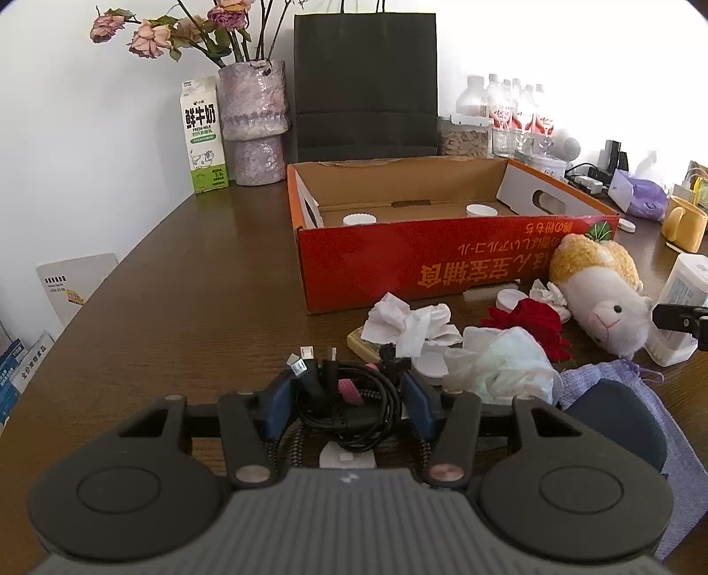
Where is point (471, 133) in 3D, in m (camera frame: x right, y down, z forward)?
(0.229, -0.307, 0.539)

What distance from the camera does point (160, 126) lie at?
0.59m

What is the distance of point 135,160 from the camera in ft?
2.06

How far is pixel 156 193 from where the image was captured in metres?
0.68

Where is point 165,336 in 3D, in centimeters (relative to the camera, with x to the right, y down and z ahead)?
(-15.1, 3.3, 23.8)

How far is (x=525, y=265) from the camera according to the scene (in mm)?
264

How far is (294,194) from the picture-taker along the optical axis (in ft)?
0.93

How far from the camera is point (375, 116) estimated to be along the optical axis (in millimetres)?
524

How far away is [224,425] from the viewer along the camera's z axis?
7.7 centimetres

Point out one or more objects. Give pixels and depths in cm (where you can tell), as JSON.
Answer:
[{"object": "purple cloth", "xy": [621, 376]}, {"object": "open red cardboard box", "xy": [421, 261], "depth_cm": 24.0}, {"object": "milk carton", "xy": [204, 137], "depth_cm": 53.5}, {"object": "plastic bag", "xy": [500, 364], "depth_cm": 13.7}]

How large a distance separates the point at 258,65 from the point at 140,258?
372 mm

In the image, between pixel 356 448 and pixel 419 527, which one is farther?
pixel 356 448

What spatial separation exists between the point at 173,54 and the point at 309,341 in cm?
53.2

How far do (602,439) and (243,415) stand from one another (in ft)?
0.31

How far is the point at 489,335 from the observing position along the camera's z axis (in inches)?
5.91

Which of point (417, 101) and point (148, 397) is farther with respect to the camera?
point (417, 101)

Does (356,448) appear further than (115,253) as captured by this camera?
No

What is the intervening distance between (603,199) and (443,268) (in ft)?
1.96
